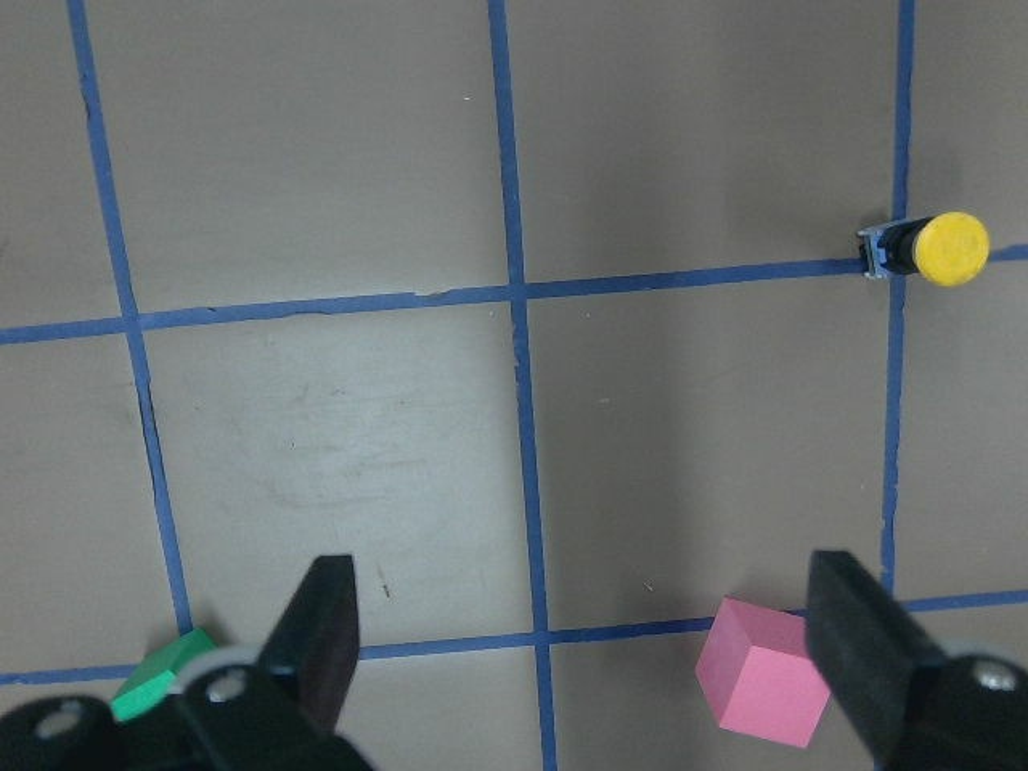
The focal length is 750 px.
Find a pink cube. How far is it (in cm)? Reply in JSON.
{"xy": [765, 691], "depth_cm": 46.3}
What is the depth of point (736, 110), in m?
0.45
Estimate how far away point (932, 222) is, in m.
0.39
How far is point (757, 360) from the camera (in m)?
0.48
